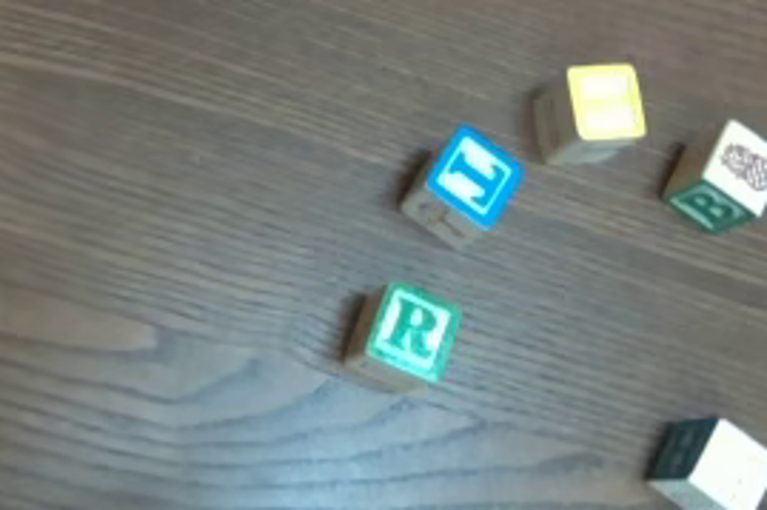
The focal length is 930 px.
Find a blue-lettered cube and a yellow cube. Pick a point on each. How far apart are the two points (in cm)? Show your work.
Blue-lettered cube: pixel (457, 198), depth: about 34.4 cm
Yellow cube: pixel (585, 109), depth: about 36.0 cm
Difference across the image: about 6.5 cm
Depth difference = 36.0 - 34.4 = 1.6 cm
Distance = sqrt(difference across the image^2 + depth difference^2) = sqrt(6.5^2 + 1.6^2) = 6.7 cm
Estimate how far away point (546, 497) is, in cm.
37.1
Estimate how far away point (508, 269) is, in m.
0.380
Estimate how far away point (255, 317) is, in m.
0.354
